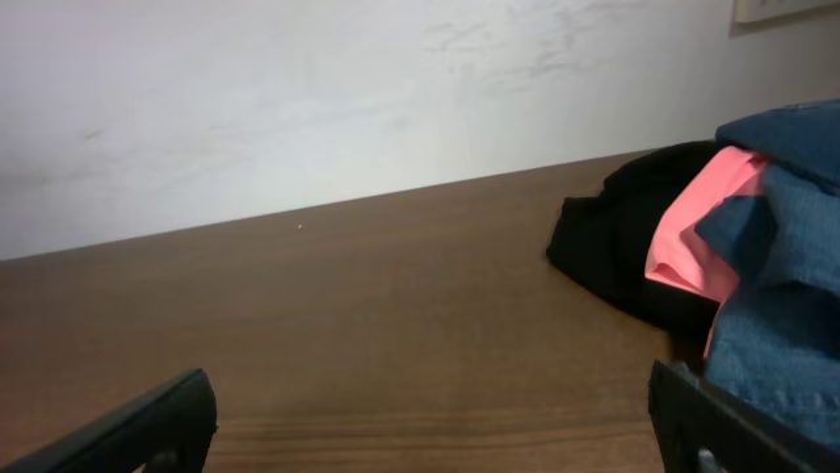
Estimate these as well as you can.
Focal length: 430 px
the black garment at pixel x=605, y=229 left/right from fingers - right by 16 cm
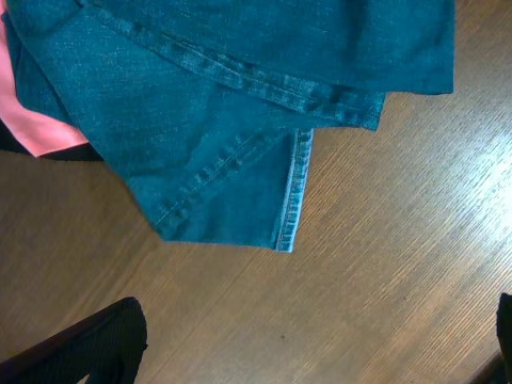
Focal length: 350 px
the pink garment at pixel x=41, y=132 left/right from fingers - left by 18 cm
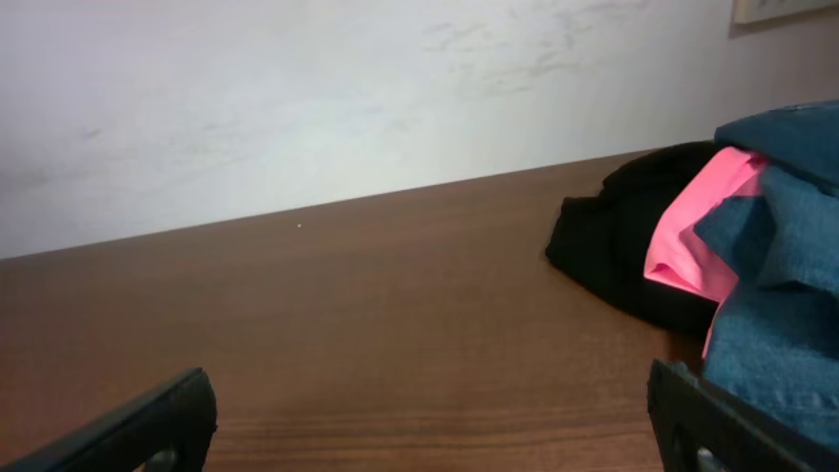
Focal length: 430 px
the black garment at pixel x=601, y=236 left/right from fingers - right by 16 cm
